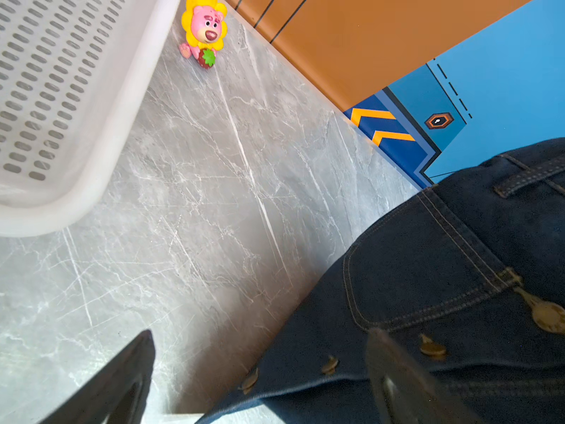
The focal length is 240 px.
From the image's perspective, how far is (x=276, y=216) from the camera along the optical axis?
347 mm

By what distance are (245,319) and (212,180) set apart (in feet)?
0.55

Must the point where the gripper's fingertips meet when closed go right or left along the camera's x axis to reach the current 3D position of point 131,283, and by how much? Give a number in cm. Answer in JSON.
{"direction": "left", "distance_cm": 14.0}

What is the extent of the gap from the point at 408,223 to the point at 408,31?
294 mm

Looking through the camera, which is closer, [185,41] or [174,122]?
[174,122]

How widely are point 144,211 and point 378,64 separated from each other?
426mm

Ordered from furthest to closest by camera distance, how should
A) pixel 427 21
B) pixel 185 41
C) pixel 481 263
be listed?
pixel 427 21 → pixel 185 41 → pixel 481 263

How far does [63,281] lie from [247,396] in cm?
18.9

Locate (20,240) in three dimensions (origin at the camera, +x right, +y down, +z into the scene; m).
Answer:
(-0.214, 0.022, 0.176)

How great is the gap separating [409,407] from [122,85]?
212 mm

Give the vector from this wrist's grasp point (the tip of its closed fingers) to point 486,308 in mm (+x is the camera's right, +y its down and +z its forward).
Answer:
(142, 9, 74)

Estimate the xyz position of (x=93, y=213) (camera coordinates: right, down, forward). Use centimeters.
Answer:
(-17.9, 0.2, 21.0)

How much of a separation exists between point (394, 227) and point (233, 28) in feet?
1.11

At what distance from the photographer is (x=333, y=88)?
0.48m

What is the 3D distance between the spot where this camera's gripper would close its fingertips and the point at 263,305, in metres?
0.23

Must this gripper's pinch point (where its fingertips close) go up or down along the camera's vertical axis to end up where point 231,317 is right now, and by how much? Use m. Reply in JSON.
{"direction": "down", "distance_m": 0.070}

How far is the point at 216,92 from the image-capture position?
1.016 ft

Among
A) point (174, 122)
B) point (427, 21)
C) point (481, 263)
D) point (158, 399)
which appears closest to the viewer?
point (481, 263)

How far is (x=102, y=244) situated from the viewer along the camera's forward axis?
21.1cm

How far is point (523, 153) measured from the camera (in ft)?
0.69

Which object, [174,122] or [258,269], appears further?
[258,269]

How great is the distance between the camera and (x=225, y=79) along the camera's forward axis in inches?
12.62

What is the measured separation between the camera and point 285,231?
354mm

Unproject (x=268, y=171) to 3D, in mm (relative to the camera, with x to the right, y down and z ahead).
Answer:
(-23, -56, 348)

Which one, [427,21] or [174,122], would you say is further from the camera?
[427,21]

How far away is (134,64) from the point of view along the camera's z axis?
0.15m

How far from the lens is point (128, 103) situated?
14.7 centimetres
